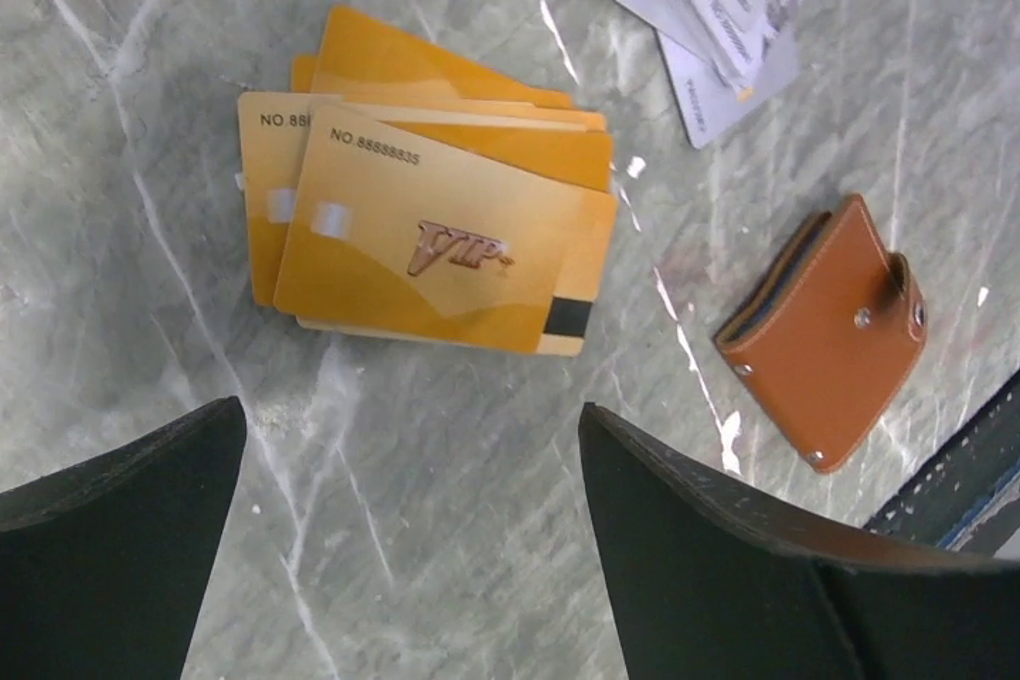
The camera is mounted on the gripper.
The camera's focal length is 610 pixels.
To put the card holder located at (822,339) where the orange-gold VIP credit card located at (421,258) is, should it go right or left in the photo? Answer: Left
Is the orange-gold VIP credit card narrower than 4.2 in or not? Answer: Yes
